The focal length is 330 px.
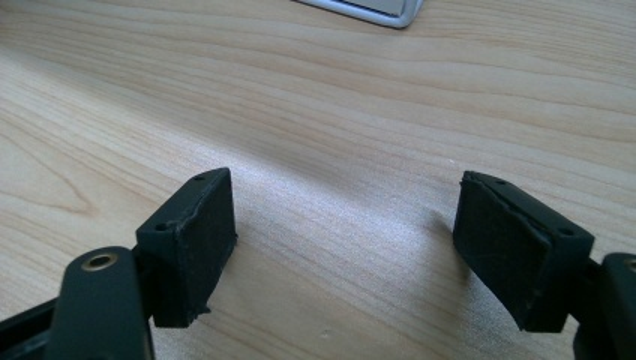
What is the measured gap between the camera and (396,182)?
113 millimetres

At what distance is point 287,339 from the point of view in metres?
0.09

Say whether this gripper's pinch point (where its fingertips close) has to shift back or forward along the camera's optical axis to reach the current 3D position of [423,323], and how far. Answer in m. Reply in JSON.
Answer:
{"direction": "back", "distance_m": 0.020}

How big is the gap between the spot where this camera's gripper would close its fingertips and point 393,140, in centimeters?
3.0

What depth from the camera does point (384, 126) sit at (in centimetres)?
12.5

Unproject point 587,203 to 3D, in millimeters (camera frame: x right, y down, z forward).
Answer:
(92, 8, 110)

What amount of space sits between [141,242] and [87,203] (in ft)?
0.21

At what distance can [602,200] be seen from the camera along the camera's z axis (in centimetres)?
11.0

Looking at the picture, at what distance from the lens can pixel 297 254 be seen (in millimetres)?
102

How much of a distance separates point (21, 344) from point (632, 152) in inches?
7.16

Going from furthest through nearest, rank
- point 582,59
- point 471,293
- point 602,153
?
point 582,59 → point 602,153 → point 471,293

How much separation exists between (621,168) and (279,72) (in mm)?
133

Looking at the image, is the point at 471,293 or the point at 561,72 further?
the point at 561,72

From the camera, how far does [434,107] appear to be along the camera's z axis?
0.424 ft

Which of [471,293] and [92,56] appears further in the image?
[92,56]

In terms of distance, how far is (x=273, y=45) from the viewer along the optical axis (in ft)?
0.48

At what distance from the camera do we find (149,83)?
13.5cm

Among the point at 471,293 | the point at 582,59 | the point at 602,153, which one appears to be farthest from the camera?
the point at 582,59

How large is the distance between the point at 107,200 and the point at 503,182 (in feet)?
0.40

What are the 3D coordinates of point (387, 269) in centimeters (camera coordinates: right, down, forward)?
(2.1, 2.7, 9.9)

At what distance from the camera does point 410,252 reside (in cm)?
10.2

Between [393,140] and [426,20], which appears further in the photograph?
[426,20]

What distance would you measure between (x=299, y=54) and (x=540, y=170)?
105 millimetres

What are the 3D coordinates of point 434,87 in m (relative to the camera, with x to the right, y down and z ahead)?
(0.048, -0.038, 0.134)

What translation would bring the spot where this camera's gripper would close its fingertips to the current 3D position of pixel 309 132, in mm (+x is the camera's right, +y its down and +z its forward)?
(-12, -24, 11)

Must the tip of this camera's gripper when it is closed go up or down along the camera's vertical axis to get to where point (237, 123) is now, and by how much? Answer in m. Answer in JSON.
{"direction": "up", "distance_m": 0.028}

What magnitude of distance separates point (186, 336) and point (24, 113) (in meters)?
0.11
